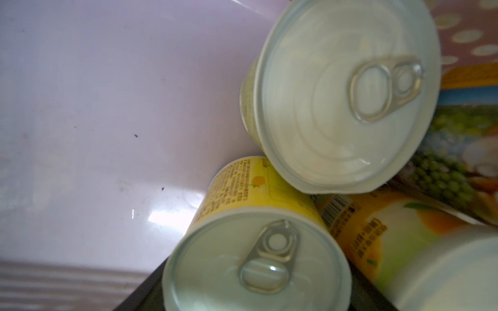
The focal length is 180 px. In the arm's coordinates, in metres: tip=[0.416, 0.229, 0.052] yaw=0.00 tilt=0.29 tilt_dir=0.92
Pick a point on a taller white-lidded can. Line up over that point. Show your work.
Taller white-lidded can: at (339, 90)
Where the gripper would land: (255, 255)
Offset right in the image ~ 0.027 m
Offset up in the image ~ 0.078 m
Image right, in the arm's axes = (cos(yaw), sin(yaw)) = (cos(0.00), sin(0.00)) = (1.000, 0.000)
Image up, in the arm's axes = (-sin(yaw), cos(yaw)) = (0.000, 1.000)
Move = offset right * image right + offset up * image up = 0.027 * (1.000, 0.000) + 0.078 * (0.000, 1.000) = (0.027, 0.078) m
New position = tip + move = (0.416, 0.229) + (0.027, 0.078) = (0.443, 0.307) m
Length of the move = sqrt(0.027**2 + 0.078**2) = 0.083 m
Lined up before moving (within 0.02 m)? 0.083 >= 0.02, so no
